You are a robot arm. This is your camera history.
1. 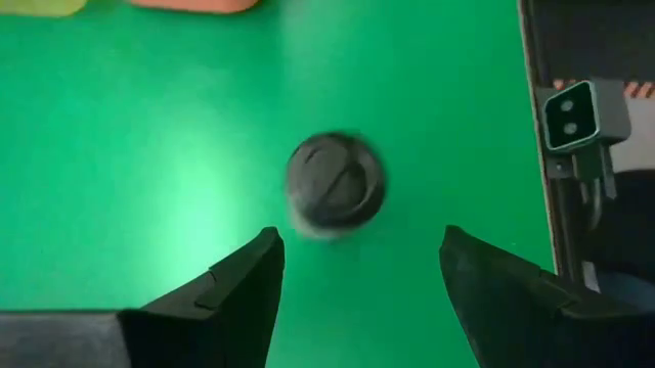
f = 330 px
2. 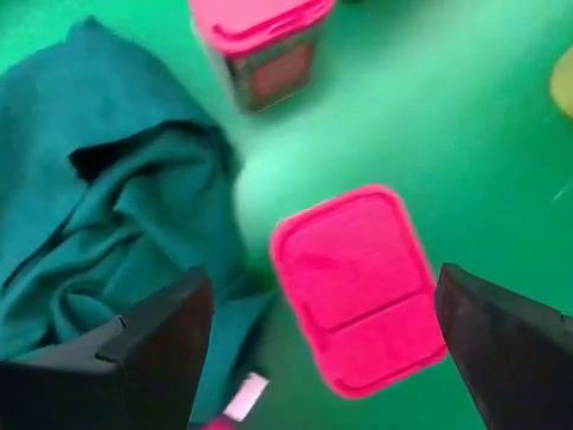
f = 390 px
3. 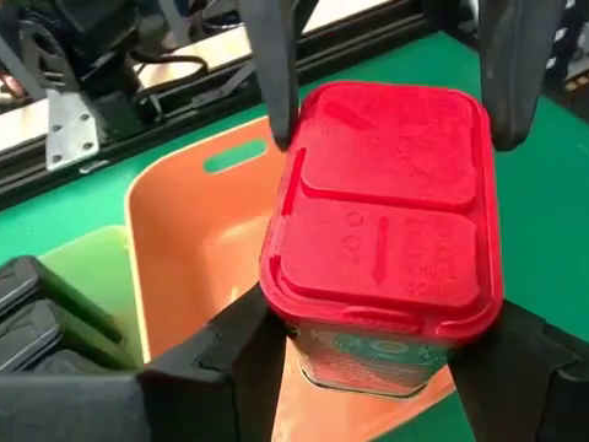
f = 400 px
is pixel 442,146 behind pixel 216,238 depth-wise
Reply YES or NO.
NO
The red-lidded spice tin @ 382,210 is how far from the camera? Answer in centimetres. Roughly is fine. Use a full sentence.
Looking through the camera, the red-lidded spice tin @ 382,210 is about 8 cm away.
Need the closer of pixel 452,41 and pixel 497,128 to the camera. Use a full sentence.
Comparing how far pixel 452,41 and pixel 497,128 are from the camera, the nearer is pixel 497,128.
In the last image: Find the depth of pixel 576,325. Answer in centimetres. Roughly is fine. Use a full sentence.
Pixel 576,325 sits 23 cm from the camera.
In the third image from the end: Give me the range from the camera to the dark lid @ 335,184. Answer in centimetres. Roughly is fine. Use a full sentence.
The camera depth at the dark lid @ 335,184 is 13 cm.
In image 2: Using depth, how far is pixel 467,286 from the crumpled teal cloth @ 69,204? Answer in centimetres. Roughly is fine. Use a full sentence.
Between pixel 467,286 and the crumpled teal cloth @ 69,204, the distance is 16 cm.
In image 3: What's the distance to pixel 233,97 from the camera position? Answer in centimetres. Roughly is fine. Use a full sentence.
Pixel 233,97 has a depth from the camera of 42 cm.
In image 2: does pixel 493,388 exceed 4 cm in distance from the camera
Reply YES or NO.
YES
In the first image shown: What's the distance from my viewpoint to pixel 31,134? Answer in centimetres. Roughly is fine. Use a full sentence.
Relative to the camera, pixel 31,134 sits at a depth of 23 cm.
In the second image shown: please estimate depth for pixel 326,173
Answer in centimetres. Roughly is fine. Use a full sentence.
Relative to the camera, pixel 326,173 sits at a depth of 21 cm.
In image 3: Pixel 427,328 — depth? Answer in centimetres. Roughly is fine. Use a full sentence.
From the lens, pixel 427,328 is about 7 cm away.
